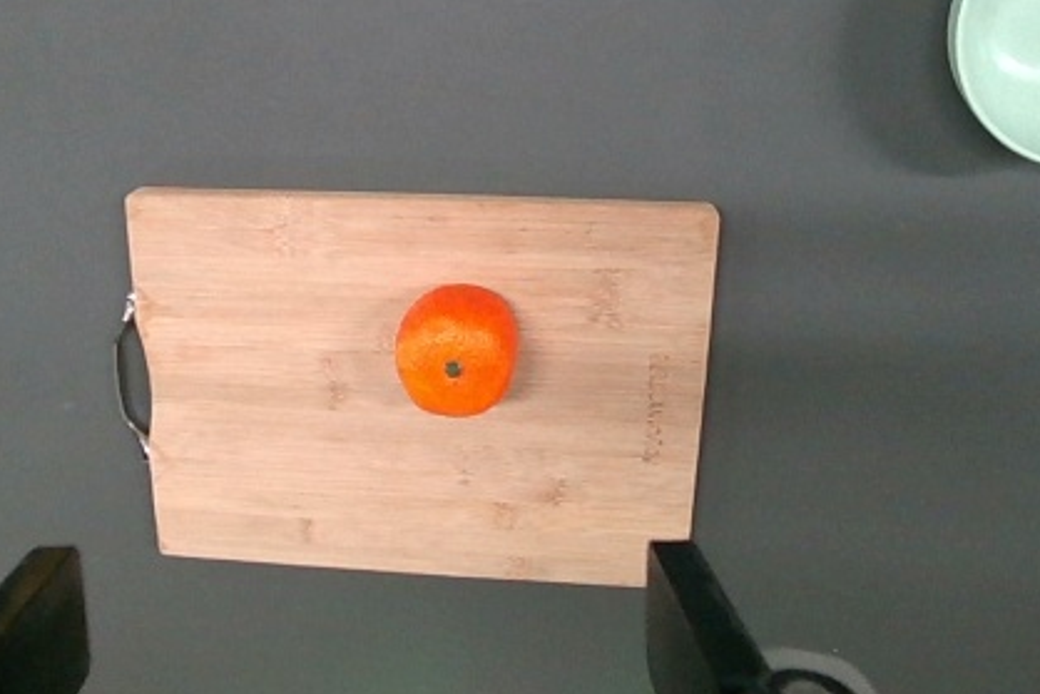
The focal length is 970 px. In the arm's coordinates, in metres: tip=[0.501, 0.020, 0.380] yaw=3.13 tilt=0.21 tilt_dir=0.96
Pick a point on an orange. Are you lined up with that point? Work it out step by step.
Orange: at (459, 329)
Going straight down, the gripper lands at: (492, 174)
Error right in the picture ≈ -0.014 m
Error up in the picture ≈ -0.068 m
Picture right, in the arm's axes = (cos(yaw), sin(yaw)) = (cos(3.13), sin(3.13)) = (-1.000, 0.012)
Picture up, in the arm's axes = (-sin(yaw), cos(yaw)) = (-0.012, -1.000)
Move = error right × picture right + error up × picture up = -0.014 × (-1.000, 0.012) + (-0.068) × (-0.012, -1.000) = (0.015, 0.068) m
Goal = tip + move = (0.501, 0.020) + (0.015, 0.068) = (0.516, 0.088) m
Distance to move = √(0.015² + 0.068²) = 0.070 m
Lined up (within 0.02 m)? 0.070 ≥ 0.02, so no
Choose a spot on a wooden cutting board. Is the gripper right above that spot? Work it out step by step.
Wooden cutting board: at (292, 448)
Going straight down, the gripper lands at: (492, 174)
Error right in the picture ≈ -0.121 m
Error up in the picture ≈ -0.165 m
Picture right, in the arm's axes = (cos(yaw), sin(yaw)) = (cos(3.13), sin(3.13)) = (-1.000, 0.012)
Picture up, in the arm's axes = (-sin(yaw), cos(yaw)) = (-0.012, -1.000)
Move = error right × picture right + error up × picture up = -0.121 × (-1.000, 0.012) + (-0.165) × (-0.012, -1.000) = (0.123, 0.164) m
Goal = tip + move = (0.501, 0.020) + (0.123, 0.164) = (0.624, 0.184) m
Distance to move = √(0.123² + 0.164²) = 0.205 m
Lined up (within 0.02 m)? 0.205 ≥ 0.02, so no
